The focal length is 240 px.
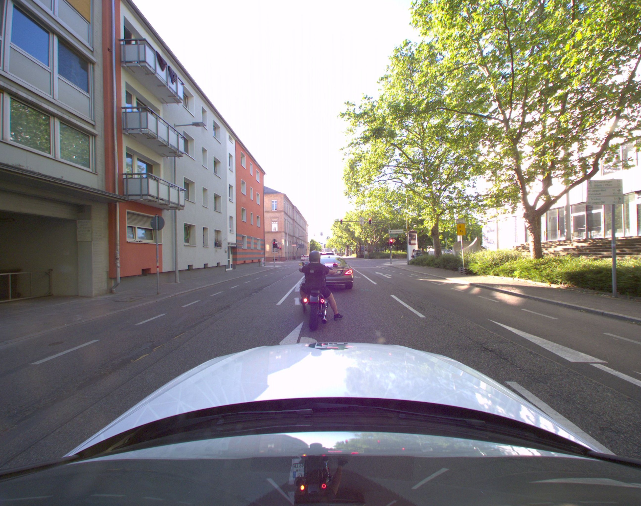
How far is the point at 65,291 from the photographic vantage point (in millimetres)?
9065

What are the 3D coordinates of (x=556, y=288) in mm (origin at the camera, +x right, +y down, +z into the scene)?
(8570, 1346, 8864)

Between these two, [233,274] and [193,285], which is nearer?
[193,285]

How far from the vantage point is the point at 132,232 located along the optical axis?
1094 centimetres

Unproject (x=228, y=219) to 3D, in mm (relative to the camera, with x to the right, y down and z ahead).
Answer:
(-8324, -2760, 20742)

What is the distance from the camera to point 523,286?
9599 millimetres

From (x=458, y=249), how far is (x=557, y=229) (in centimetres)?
1272

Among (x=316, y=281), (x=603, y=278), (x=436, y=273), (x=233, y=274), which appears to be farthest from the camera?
(x=233, y=274)

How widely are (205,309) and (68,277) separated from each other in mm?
6495

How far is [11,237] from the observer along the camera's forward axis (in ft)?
29.8

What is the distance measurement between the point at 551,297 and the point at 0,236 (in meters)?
19.7

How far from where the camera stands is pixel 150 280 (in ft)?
38.5

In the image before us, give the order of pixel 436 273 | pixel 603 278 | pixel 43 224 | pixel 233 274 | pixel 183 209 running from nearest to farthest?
pixel 603 278 < pixel 43 224 < pixel 183 209 < pixel 436 273 < pixel 233 274

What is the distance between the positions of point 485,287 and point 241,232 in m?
20.4

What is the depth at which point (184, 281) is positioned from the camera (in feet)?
45.1

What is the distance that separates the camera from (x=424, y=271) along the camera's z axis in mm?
18427

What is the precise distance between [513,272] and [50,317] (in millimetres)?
17203

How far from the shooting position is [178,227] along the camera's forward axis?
13683mm

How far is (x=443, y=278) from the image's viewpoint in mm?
13908

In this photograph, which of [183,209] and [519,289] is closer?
[519,289]

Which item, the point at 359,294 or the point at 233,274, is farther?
the point at 233,274

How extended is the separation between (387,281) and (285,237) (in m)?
39.5

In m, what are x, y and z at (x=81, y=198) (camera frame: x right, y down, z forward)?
(-8.61, -1.85, 8.49)
